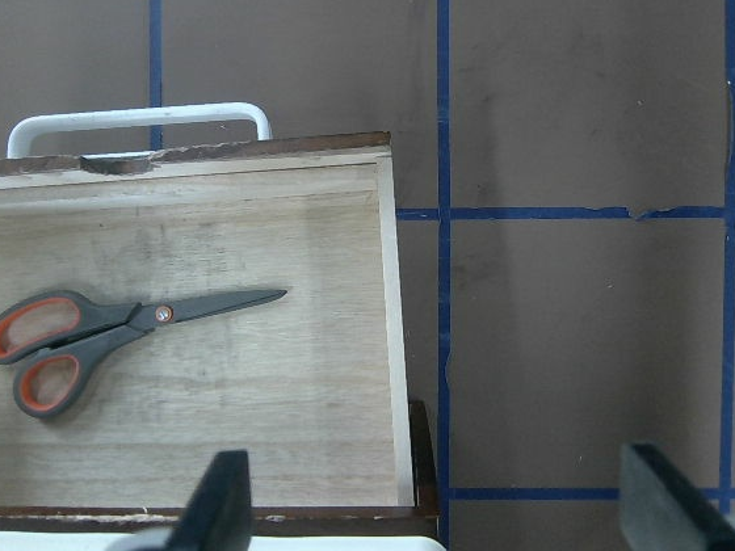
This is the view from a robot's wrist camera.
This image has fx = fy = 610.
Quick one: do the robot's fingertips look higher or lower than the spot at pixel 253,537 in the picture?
higher
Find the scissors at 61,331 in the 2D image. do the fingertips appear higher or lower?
lower
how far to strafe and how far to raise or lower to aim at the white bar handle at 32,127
left by 23.5 cm / up by 10.3 cm
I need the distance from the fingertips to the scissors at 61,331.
31.9 cm
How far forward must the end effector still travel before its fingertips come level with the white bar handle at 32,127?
22.9 cm
